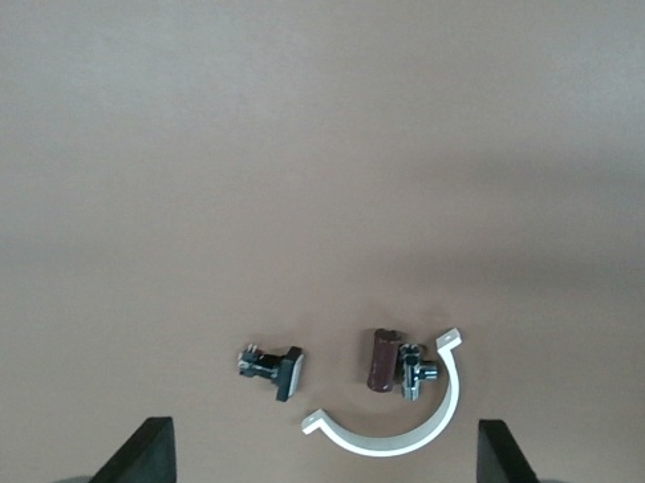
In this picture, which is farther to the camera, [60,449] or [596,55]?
[60,449]

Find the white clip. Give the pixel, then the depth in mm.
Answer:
[385,446], 559 mm

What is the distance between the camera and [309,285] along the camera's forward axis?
53.2cm

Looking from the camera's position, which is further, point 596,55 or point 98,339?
point 98,339

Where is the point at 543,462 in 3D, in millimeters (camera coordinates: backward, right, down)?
(-570, 256, 256)

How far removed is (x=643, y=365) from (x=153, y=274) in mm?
533

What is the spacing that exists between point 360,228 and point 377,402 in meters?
0.198

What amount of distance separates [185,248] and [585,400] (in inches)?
18.24

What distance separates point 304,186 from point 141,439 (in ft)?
1.272

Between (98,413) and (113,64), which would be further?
(98,413)

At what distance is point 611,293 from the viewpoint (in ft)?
1.687

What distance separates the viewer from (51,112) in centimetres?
50.5

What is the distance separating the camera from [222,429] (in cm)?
58.2

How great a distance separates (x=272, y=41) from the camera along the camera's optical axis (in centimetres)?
47.5

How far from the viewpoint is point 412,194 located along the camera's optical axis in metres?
0.502

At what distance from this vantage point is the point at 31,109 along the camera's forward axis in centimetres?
50.5

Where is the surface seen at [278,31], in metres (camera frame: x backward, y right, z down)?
(-0.473, -0.039, -0.190)

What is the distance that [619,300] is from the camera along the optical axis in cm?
51.5
